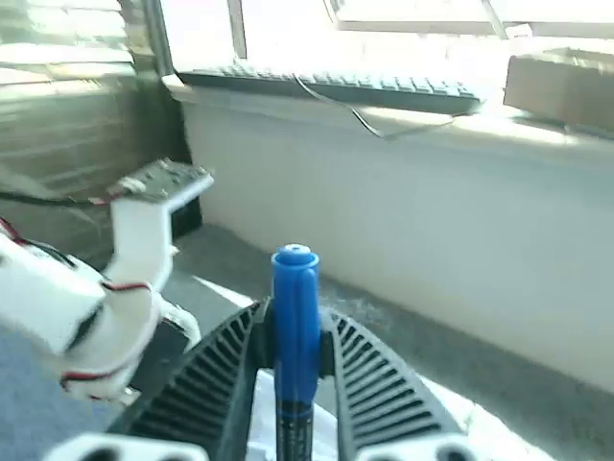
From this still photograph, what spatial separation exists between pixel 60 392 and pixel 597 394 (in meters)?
0.610

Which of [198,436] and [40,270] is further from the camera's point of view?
[40,270]

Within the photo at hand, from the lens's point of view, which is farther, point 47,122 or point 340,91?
point 47,122

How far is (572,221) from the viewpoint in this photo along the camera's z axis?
0.449 m

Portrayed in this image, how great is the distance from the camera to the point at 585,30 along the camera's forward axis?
2.368ft

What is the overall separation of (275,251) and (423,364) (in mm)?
355

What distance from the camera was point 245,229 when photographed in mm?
834

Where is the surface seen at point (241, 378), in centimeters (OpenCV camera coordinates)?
(-1.7, 3.3, 9.7)

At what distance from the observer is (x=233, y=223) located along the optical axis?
852mm

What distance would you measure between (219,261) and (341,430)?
701 mm

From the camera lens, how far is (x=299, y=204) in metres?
0.709

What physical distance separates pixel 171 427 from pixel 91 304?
11.5 centimetres

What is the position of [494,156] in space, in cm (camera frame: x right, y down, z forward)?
(19.2, -8.2, 47.3)

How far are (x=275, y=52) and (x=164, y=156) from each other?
363mm

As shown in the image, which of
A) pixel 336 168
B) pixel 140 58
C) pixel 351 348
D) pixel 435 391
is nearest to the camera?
pixel 351 348

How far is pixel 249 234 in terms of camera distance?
32.70 inches

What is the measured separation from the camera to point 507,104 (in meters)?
0.444

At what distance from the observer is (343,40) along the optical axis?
3.404 ft

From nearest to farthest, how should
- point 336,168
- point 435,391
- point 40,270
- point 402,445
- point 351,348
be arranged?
point 402,445, point 351,348, point 40,270, point 435,391, point 336,168

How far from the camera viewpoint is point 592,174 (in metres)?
0.421

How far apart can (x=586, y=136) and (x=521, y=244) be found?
0.144 m

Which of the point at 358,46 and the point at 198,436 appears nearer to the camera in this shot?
the point at 198,436

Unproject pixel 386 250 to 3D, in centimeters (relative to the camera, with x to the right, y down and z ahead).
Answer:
(9.9, 2.8, 62.5)
